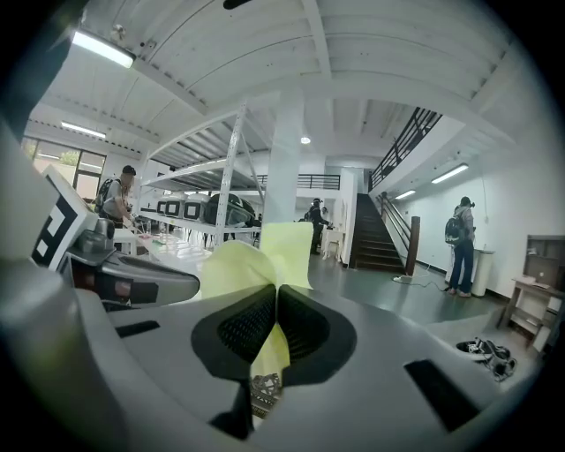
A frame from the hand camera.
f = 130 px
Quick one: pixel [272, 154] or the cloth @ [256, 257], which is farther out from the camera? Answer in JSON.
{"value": "pixel [272, 154]"}

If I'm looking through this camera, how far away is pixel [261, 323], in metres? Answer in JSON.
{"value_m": 0.084}

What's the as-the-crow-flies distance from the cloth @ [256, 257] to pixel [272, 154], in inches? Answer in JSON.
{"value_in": 48.9}

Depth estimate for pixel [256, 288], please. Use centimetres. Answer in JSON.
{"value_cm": 9.7}

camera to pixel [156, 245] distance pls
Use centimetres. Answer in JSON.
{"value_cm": 129.7}

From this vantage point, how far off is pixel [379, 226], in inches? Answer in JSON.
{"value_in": 144.4}

